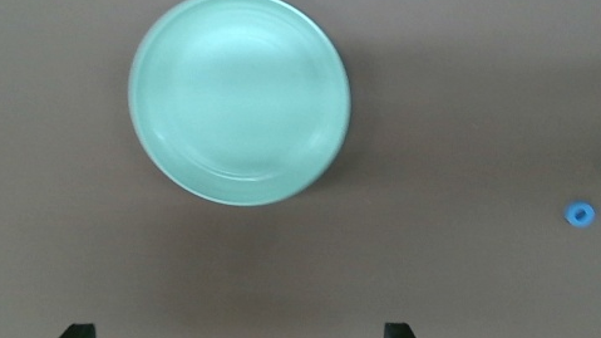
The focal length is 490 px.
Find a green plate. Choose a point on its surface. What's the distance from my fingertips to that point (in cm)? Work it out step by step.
Where the fingertips would meet: at (241, 334), depth ≈ 16.4 cm
Green plate: at (239, 87), depth ≈ 45.5 cm
Ahead = object depth - fingertip depth = 45.5 - 16.4 = 29.1 cm
Right of the fingertips ≈ -2.1 cm
Down from the fingertips ≈ -12.1 cm
Distance = √(ahead² + right² + down²) = √(29.1² + (-2.1)² + (-12.1)²) = 31.6 cm
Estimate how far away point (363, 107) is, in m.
0.457
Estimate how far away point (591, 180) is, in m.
0.464
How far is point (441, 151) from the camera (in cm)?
46.6
